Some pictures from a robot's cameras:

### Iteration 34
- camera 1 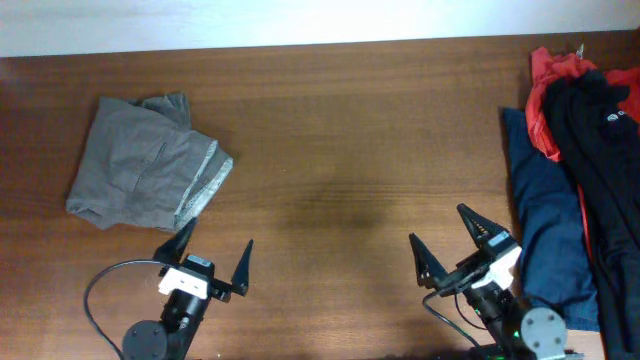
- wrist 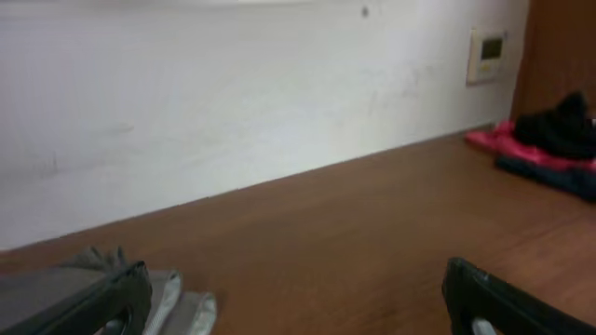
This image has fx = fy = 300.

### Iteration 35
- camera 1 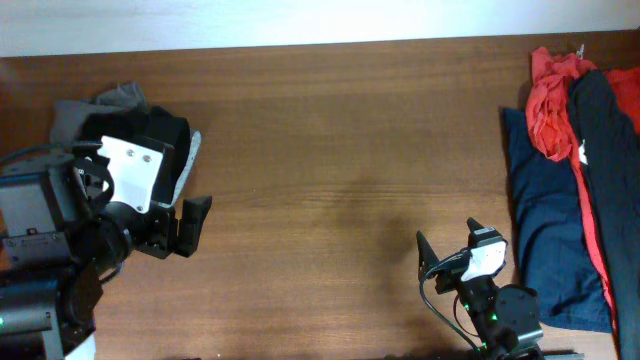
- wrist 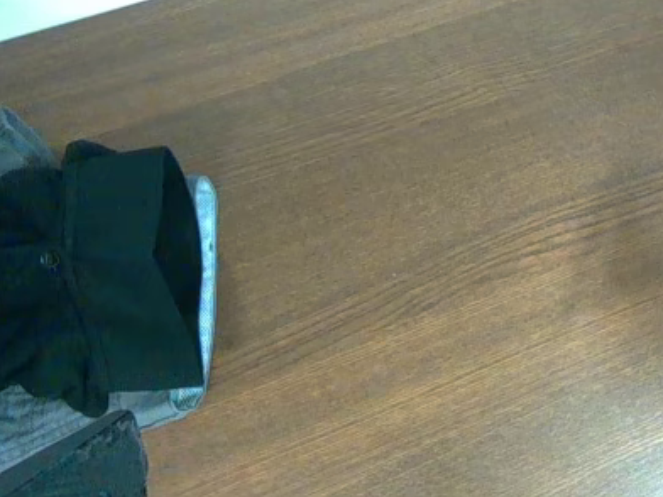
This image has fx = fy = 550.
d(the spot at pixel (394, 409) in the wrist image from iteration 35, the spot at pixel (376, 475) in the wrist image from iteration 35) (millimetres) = 50
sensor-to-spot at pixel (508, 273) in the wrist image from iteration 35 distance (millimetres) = 458
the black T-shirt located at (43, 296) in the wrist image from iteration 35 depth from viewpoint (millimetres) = 397
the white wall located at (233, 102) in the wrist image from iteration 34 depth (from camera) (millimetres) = 596
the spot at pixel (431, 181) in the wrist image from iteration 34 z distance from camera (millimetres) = 607
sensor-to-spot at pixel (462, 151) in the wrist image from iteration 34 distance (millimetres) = 738
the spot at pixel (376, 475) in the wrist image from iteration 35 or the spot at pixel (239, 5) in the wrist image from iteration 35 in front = spot at pixel (376, 475) in the wrist image from iteration 35
